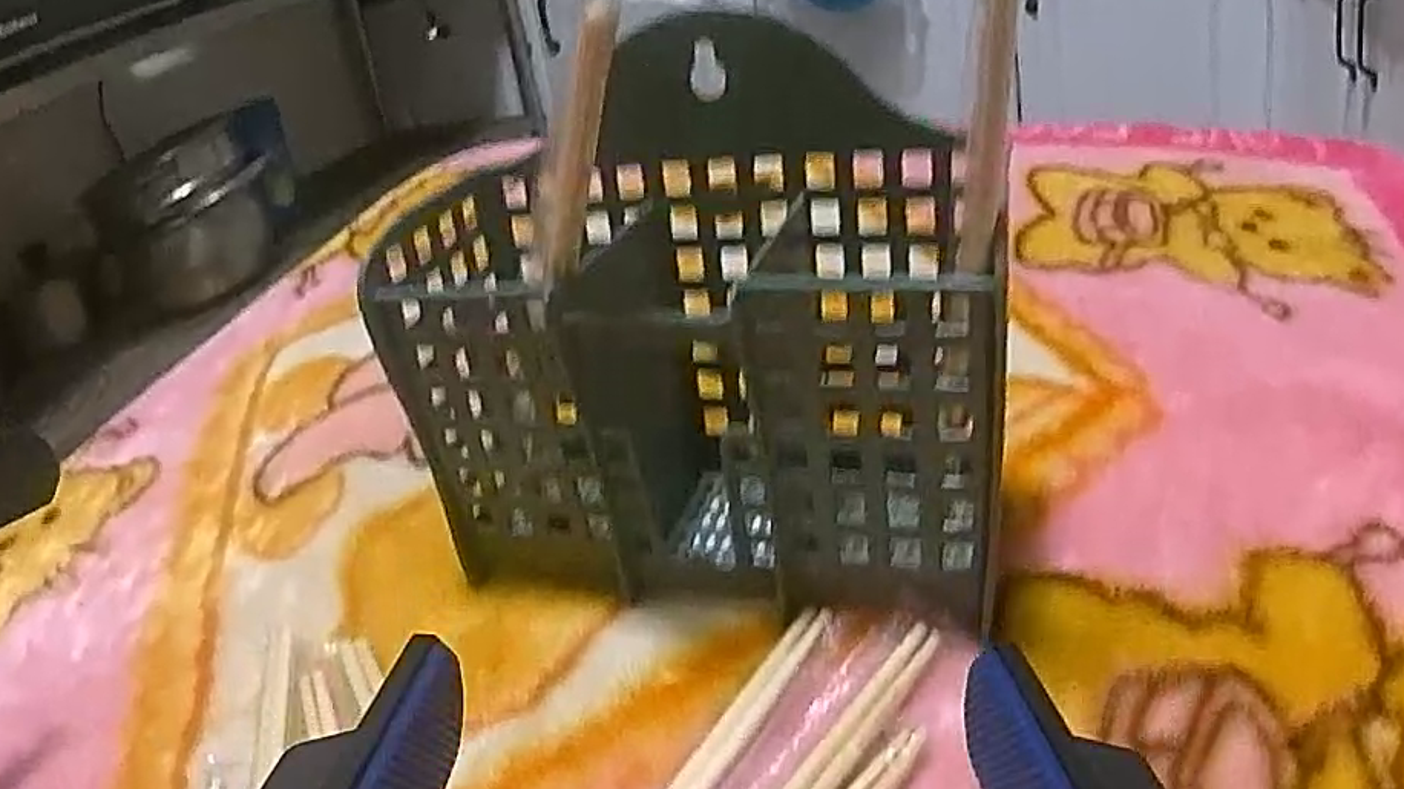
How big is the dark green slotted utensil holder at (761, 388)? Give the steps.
Real size ≈ 17.3 cm
Opposite edges: (664, 591), (710, 12)
Size in pixels = √((710 − 664)² + (591 − 12)²) = 581 px
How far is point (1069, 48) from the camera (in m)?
1.277
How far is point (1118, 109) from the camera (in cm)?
130.1
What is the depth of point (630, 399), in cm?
25.6
